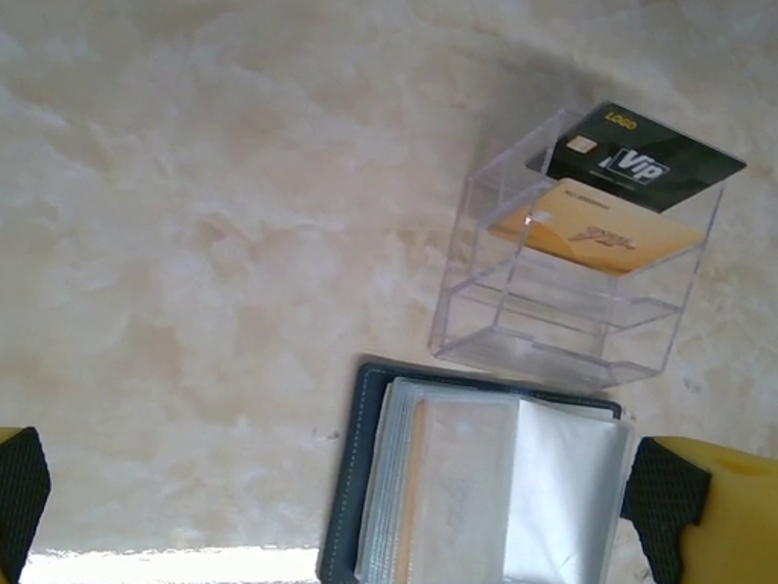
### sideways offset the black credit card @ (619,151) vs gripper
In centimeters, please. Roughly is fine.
right: 13 centimeters

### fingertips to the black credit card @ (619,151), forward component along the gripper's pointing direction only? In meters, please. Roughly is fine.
approx. 0.19 meters

